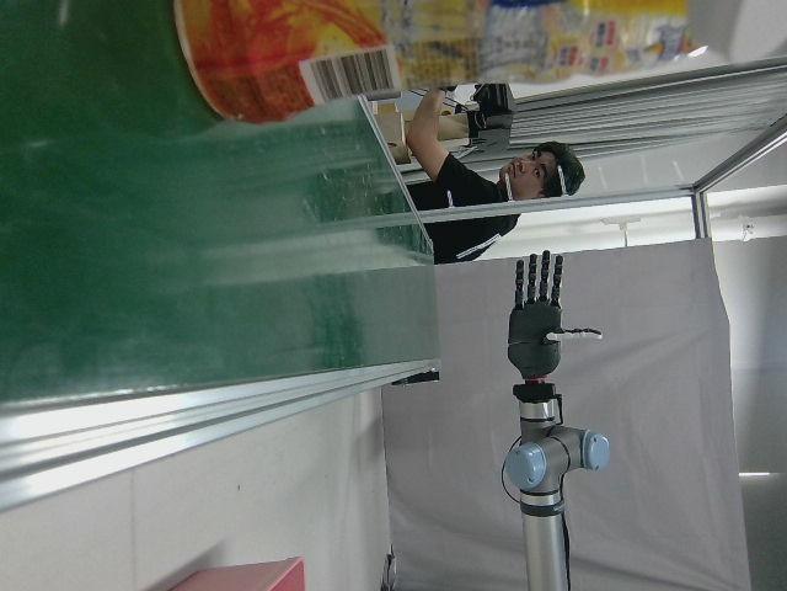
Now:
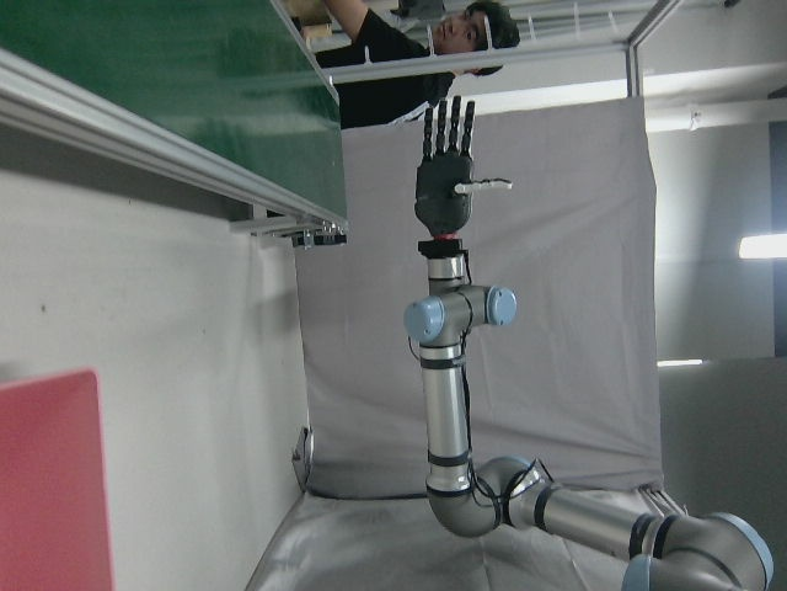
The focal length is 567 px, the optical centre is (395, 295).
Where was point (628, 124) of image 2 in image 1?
[699, 264]
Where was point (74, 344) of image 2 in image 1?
[253, 514]
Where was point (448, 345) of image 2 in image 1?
[548, 492]
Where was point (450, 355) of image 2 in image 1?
[551, 501]
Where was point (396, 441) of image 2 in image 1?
[478, 570]
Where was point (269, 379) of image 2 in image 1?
[365, 510]
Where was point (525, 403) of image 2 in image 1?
[608, 535]
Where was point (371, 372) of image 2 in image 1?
[454, 498]
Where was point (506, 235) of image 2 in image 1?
[583, 367]
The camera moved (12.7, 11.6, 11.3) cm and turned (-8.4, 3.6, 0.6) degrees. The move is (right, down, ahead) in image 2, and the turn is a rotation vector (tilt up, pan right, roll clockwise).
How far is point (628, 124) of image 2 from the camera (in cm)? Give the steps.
Match in image 1: (699, 264)
Lens distortion: small
Without the rotation = (699, 264) rotated by (8.4, -3.6, -0.6) degrees = (659, 179)
Disparity in y = 179 − 124 = 55 px
Pixels from centre = 179 − 295 = -116 px
Depth = (focal length × move down − pixels from centre × move ahead) ÷ disparity = (567 × 11.6 − (-116) × 11.3) ÷ 55 = (6577.2 − (-1310.8)) ÷ 55 = 7888 ÷ 55 = 143.4 cm
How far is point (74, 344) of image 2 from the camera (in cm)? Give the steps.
Match in image 1: (253, 514)
Lens distortion: small
Without the rotation = (253, 514) rotated by (8.4, -3.6, -0.6) degrees = (224, 427)
Disparity in x = 224 − 74 = 150 px
Pixels from centre = 224 − 395 = -171 px
Depth = (focal length × move right − pixels from centre × move ahead) ÷ disparity = (567 × 12.7 − (-171) × 11.3) ÷ 150 = (7200.9 − (-1932.3)) ÷ 150 = 9133.2 ÷ 150 = 60.9 cm
